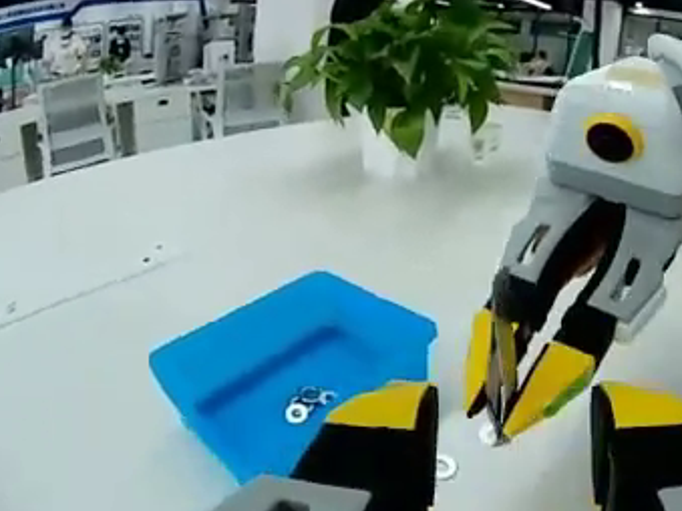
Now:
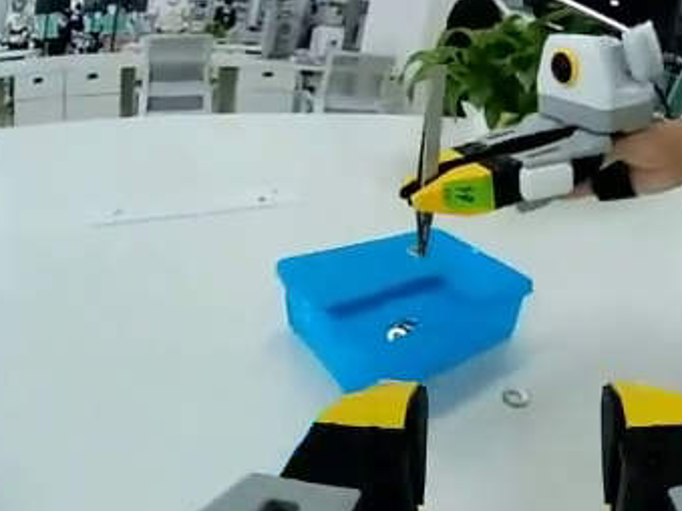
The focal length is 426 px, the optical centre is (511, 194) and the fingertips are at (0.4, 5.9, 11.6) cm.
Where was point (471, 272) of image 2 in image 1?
[371, 320]
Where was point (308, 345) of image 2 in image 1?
[203, 440]
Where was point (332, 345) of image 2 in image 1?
[223, 439]
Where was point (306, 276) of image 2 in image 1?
[182, 365]
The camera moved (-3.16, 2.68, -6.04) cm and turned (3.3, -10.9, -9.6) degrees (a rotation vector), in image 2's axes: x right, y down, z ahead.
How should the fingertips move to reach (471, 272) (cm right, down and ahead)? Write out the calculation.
In image 1: (371, 320)
Lens distortion: too large to triangulate
Estimated depth ≈ 37.2 cm
Right of the camera = (x − centre x) × depth / focal length = (471 − 511) × 37.2 / 426 = -3.5 cm
Down from the camera = (y − centre y) × depth / focal length = (272 − 194) × 37.2 / 426 = 6.8 cm
Offset = (right, down, depth) − fingertips = (-3.5, 6.8, 37.2) − (0.4, 5.9, 11.6) = (-3.9, 0.9, 25.6) cm
Between the fingers? no
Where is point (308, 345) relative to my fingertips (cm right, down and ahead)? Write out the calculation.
In image 1: (203, 440)
Lens distortion: too large to triangulate
Estimated depth ≈ 26.2 cm
Right of the camera ≈ -14.3 cm
Down from the camera ≈ 10.6 cm
Offset = (right, down, depth) − fingertips = (-14.3, 10.6, 26.2) − (0.4, 5.9, 11.6) = (-14.7, 4.7, 14.6) cm
Between the fingers? no
